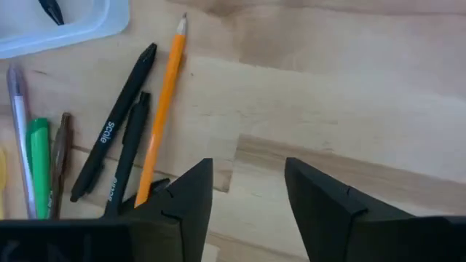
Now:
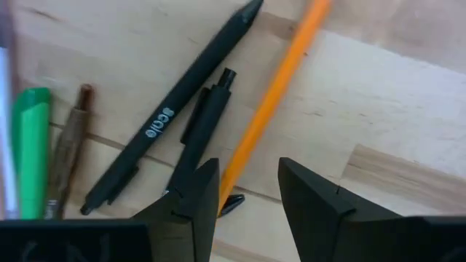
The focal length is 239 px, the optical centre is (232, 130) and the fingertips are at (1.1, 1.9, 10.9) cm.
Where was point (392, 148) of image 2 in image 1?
[265, 133]
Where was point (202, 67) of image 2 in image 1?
[128, 93]
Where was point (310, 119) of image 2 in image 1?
[204, 119]
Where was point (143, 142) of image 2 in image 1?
[100, 146]
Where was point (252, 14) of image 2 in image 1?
[150, 55]
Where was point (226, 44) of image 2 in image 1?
[138, 76]
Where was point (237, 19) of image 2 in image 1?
[140, 61]
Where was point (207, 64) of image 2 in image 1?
[131, 91]
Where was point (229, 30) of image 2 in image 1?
[138, 68]
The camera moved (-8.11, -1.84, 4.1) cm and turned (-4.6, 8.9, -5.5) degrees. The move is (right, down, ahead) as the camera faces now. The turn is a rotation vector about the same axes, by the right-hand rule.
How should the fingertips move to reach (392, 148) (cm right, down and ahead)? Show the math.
Match in image 1: (265, 133)
Lens distortion: small
Corrected for the turn = (265, 133) rotated by (4.6, -8.9, 5.5) degrees = (228, 115)
Parallax in x = 228 − 392 = -164 px
Pixels from centre = 228 − 232 = -4 px
Depth = (focal length × move right − pixels from centre × move ahead) ÷ parallax = (239 × (-8.11) − (-4) × 4.1) ÷ (-164) = (-1938.29 − (-16.4)) ÷ (-164) = -1921.89 ÷ (-164) = 11.7 cm
Right of the camera ≈ 8.0 cm
Down from the camera ≈ 0.9 cm
Offset = (right, down, depth) − fingertips = (8.0, 0.9, 11.7) − (1.1, 1.9, 10.9) = (6.9, -1.0, 0.8) cm
If I closed now, would that point be between the fingertips? no
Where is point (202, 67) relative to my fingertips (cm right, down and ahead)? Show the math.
Match in image 1: (128, 93)
Lens distortion: small
Corrected for the turn = (128, 93) rotated by (4.6, -8.9, 5.5) degrees = (83, 56)
Parallax in x = 83 − 202 = -119 px
Pixels from centre = 83 − 232 = -149 px
Depth = (focal length × move right − pixels from centre × move ahead) ÷ parallax = (239 × (-8.11) − (-149) × 4.1) ÷ (-119) = (-1938.29 − (-610.9)) ÷ (-119) = -1327.39 ÷ (-119) = 11.2 cm
Right of the camera = (x − centre x) × depth ÷ focal length = (202 − 232) × 11.2 ÷ 239 = -1.4 cm
Down from the camera = (y − centre y) × depth ÷ focal length = (67 − 130) × 11.2 ÷ 239 = -3.0 cm
Offset = (right, down, depth) − fingertips = (-1.4, -3.0, 11.2) − (1.1, 1.9, 10.9) = (-2.5, -4.9, 0.3) cm
If I closed now, would that point be between the fingertips? no
